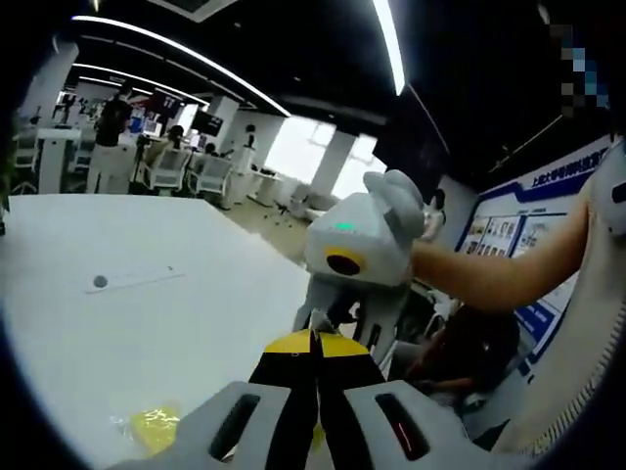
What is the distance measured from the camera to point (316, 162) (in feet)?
16.38

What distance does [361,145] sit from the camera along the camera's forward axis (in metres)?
4.69

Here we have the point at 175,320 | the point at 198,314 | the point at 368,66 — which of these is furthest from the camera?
the point at 368,66

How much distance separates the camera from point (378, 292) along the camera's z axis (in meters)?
0.15

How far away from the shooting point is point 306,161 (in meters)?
5.06

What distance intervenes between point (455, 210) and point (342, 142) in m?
3.15

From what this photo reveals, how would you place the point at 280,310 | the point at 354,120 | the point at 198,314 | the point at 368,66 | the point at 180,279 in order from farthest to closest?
the point at 354,120 → the point at 368,66 → the point at 280,310 → the point at 180,279 → the point at 198,314

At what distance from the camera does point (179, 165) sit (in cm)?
210.1

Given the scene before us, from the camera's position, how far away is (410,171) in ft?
2.73

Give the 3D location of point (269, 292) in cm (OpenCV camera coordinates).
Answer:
(-14.0, 16.9, 59.0)

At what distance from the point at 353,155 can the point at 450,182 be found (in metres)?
2.43

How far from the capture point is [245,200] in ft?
15.05

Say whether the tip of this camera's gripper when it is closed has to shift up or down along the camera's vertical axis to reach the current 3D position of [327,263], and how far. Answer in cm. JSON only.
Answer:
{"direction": "up", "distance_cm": 3.1}

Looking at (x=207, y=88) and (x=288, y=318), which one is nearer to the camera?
(x=288, y=318)

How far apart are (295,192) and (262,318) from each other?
455.3 centimetres

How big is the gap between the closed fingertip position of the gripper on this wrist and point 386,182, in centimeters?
10.1

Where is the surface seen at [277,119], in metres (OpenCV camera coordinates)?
(-1.134, -3.320, 5.239)

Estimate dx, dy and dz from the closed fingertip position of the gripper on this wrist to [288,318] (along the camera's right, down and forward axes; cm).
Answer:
(-7.3, 17.0, 38.9)

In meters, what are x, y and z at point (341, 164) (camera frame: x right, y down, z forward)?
(0.617, -1.744, 4.846)

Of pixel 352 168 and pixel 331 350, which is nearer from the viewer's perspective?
pixel 331 350

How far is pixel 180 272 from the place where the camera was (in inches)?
18.29

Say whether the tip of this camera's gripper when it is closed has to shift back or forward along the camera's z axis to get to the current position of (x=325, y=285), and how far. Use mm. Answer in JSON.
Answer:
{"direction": "forward", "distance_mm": 51}

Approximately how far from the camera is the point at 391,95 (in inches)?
106.41

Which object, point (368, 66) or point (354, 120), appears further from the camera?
point (354, 120)

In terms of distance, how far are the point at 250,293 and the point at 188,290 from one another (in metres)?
0.18

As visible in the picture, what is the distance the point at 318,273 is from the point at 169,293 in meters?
0.41

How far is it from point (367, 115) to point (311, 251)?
14.760 feet
